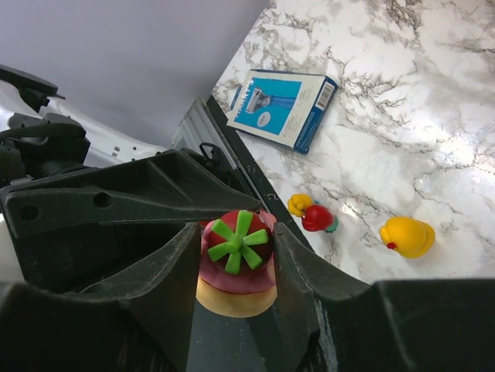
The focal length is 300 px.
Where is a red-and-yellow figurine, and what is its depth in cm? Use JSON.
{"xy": [313, 217], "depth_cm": 37.2}
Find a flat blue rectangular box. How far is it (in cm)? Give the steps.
Location: (282, 108)
Endpoints: (268, 139), (292, 73)
Size in the image = √((292 − 268)² + (139 − 73)²) = 70 px
True size ≈ 11.2 cm
Depth = focal length × true size ÷ size in the image = 300 × 11.2 ÷ 70 = 48.0 cm
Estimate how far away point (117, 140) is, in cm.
47.3
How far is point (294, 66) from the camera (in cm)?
53.2
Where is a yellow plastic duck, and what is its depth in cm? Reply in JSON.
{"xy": [408, 236], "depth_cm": 28.5}
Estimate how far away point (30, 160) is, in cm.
25.9
